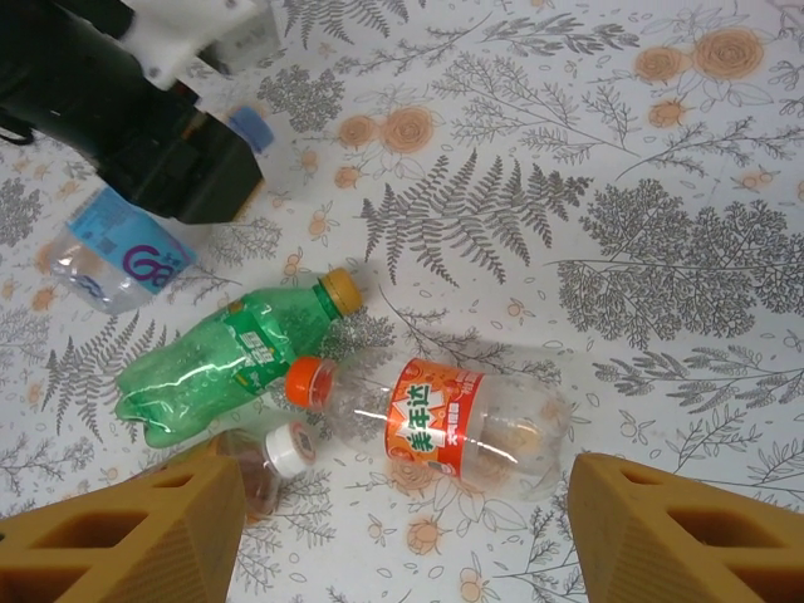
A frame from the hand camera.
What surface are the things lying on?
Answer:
A white surface with a plant and flower print
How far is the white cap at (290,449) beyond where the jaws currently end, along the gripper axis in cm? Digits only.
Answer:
14.7
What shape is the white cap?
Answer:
It is a short, round cylinder.
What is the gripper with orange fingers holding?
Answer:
Nothing
